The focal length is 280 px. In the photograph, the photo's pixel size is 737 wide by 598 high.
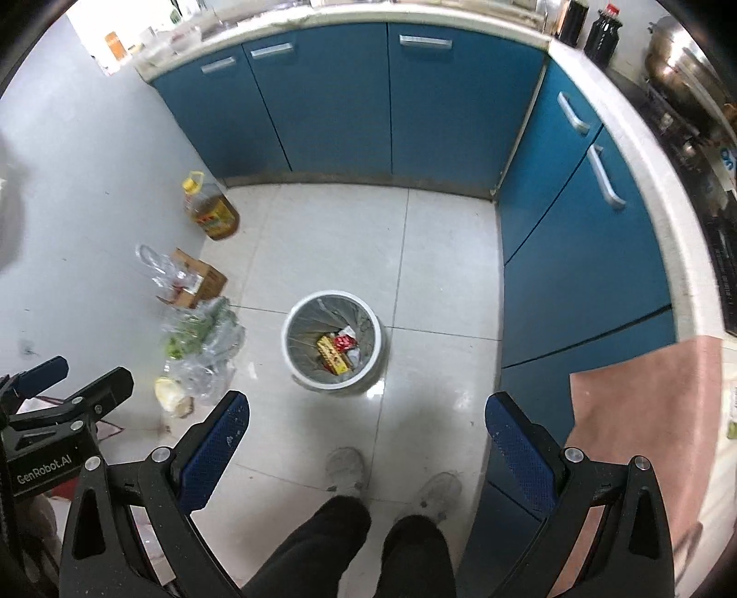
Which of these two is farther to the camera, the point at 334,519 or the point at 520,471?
the point at 334,519

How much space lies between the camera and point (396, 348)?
3.021 feet

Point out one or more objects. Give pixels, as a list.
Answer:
- brownish board (644, 414)
- worktop (644, 152)
- metal pot (686, 65)

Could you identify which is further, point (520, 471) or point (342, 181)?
point (342, 181)

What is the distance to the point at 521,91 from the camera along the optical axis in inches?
20.13

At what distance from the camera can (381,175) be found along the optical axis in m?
1.024

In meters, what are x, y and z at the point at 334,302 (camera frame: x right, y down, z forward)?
(-0.084, -0.022, 0.737)

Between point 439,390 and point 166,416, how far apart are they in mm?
1078

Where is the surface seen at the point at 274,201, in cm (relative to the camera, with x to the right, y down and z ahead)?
(-40.5, -48.4, 114.1)

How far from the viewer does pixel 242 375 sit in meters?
0.936

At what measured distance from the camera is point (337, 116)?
0.748 m

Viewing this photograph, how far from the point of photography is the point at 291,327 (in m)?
0.712

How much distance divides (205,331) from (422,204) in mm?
946

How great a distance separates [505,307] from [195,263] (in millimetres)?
1094

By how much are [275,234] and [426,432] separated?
0.930 m

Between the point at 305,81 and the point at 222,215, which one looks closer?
the point at 305,81

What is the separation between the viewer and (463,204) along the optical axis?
1055 millimetres

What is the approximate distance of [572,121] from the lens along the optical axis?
33.8cm
